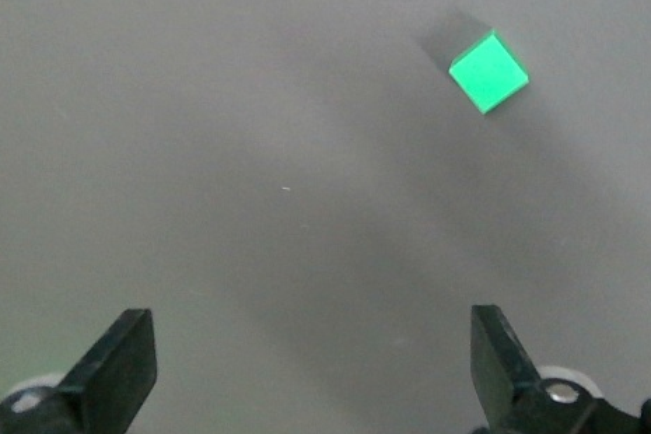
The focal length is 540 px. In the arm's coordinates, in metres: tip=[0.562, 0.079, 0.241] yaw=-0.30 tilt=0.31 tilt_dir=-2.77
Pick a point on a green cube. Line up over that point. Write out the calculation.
Green cube: pixel (489, 74)
Where the gripper would land: (416, 133)
Gap right in the picture ≈ 0.047 m
Gap up in the picture ≈ 0.047 m
Picture right, in the arm's axes = (cos(yaw), sin(yaw)) = (cos(-0.30), sin(-0.30)) = (0.955, -0.296)
Picture up, in the arm's axes = (-sin(yaw), cos(yaw)) = (0.296, 0.955)
Move = gap right * picture right + gap up * picture up = 0.047 * (0.955, -0.296) + 0.047 * (0.296, 0.955) = (0.059, 0.031) m
New position = tip + move = (0.562, 0.079) + (0.059, 0.031) = (0.621, 0.110) m
Distance to move = sqrt(0.059^2 + 0.031^2) = 0.067 m
Lined up before the move (within 0.02 m)? 0.067 >= 0.02, so no
